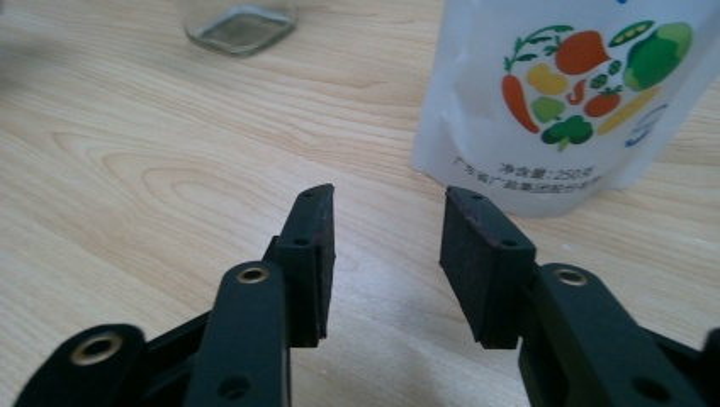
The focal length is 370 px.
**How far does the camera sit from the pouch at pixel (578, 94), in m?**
0.113 m

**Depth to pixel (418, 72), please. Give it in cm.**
24.6 cm

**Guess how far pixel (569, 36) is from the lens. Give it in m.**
0.103 m

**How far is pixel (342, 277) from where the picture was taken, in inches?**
5.7 in

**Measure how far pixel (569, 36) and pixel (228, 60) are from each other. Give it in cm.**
23.0 cm

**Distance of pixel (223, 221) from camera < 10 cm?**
No

